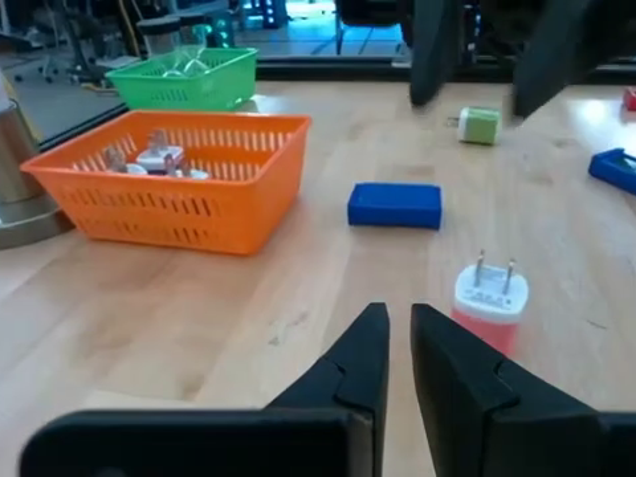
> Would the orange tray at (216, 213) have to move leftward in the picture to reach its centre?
No
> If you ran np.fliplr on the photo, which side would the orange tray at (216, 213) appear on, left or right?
Right
